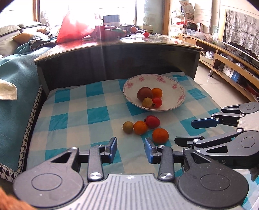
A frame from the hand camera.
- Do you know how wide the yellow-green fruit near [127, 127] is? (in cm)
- 2.4 centimetres.
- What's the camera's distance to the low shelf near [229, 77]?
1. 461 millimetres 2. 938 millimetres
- 2
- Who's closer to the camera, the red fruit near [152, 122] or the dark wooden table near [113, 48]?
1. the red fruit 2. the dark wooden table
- 1
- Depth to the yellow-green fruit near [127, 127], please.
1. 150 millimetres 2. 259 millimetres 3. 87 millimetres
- 2
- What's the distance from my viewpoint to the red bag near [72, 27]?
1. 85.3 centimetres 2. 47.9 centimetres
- 2
